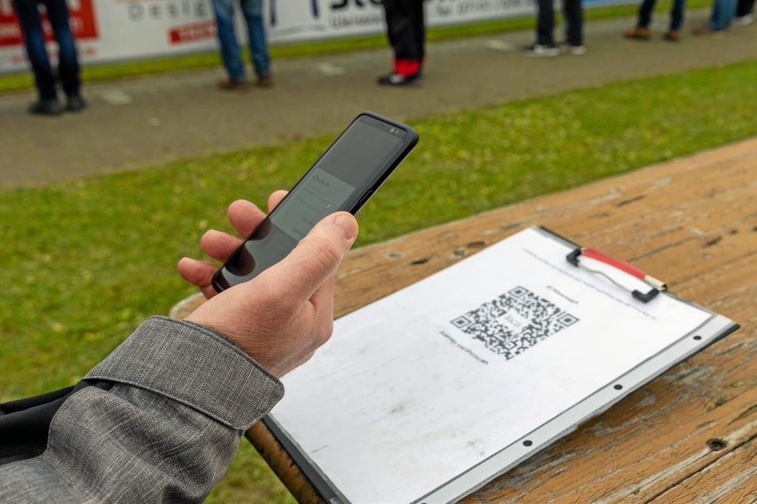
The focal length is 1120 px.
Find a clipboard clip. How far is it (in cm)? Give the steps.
Pixel: (620, 266)
Endpoints: (572, 251), (665, 289)
Size in pixels = √((665 - 572)² + (289 - 251)²) = 100 px
True size ≈ 9.5 cm
Depth = focal length × true size / size in pixels = 1120 × 9.5 / 100 = 106.4 cm
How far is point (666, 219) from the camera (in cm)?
127.3
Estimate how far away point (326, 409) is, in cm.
96.4
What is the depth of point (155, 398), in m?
0.779
